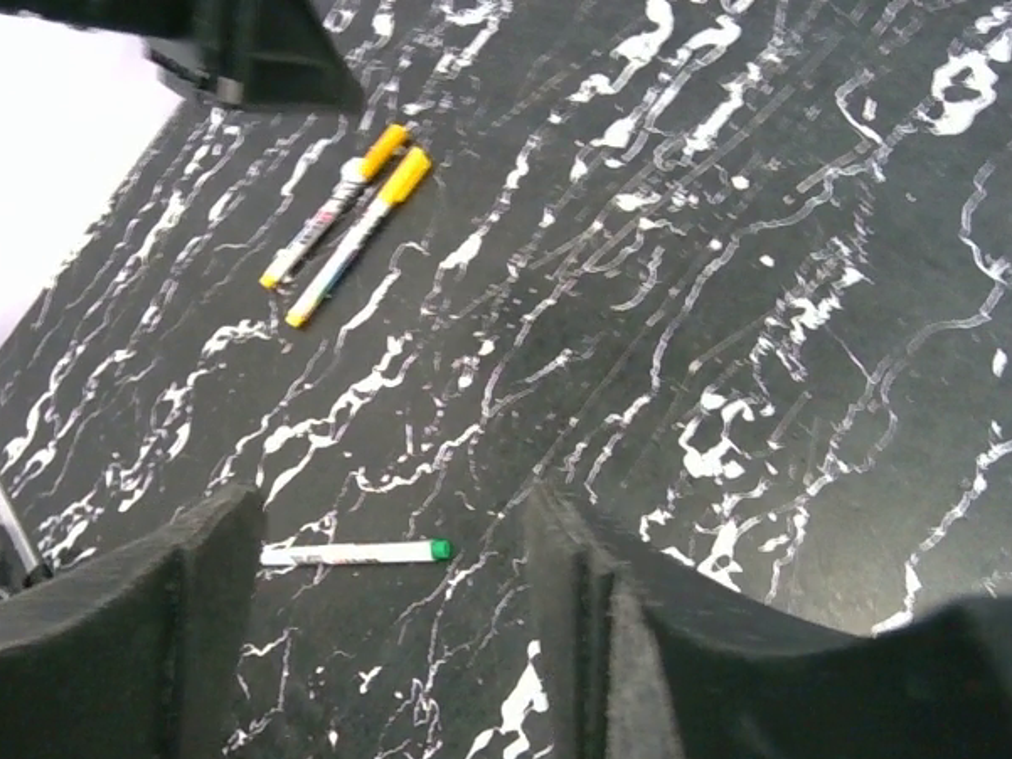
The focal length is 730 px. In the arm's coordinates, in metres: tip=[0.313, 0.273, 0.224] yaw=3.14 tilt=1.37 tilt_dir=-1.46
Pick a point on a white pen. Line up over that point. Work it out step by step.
White pen: at (430, 551)
Where the gripper would land: (644, 635)
Offset right in the image ≈ -0.099 m
Offset up in the image ≈ 0.049 m
Image right, in the arm's axes = (cos(yaw), sin(yaw)) = (cos(3.14), sin(3.14)) = (-1.000, 0.002)
Image up, in the arm's axes = (-sin(yaw), cos(yaw)) = (-0.002, -1.000)
Move = offset right × image right + offset up × image up = -0.099 × (-1.000, 0.002) + 0.049 × (-0.002, -1.000) = (0.099, -0.049) m
Goal = tip + move = (0.313, 0.273) + (0.099, -0.049) = (0.412, 0.224) m
Length of the move = √(0.099² + (-0.049)²) = 0.110 m
Lined up before moving (within 0.02 m)? 0.110 ≥ 0.02, so no
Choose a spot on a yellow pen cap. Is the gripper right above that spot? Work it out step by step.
Yellow pen cap: at (415, 164)
Where the gripper would land: (644, 635)
Offset right in the image ≈ -0.098 m
Offset up in the image ≈ 0.299 m
Image right, in the arm's axes = (cos(yaw), sin(yaw)) = (cos(3.14), sin(3.14)) = (-1.000, 0.002)
Image up, in the arm's axes = (-sin(yaw), cos(yaw)) = (-0.002, -1.000)
Move = offset right × image right + offset up × image up = -0.098 × (-1.000, 0.002) + 0.299 × (-0.002, -1.000) = (0.097, -0.299) m
Goal = tip + move = (0.313, 0.273) + (0.097, -0.299) = (0.410, -0.026) m
Length of the move = √(0.097² + (-0.299)²) = 0.314 m
Lined up (within 0.02 m)? 0.314 ≥ 0.02, so no
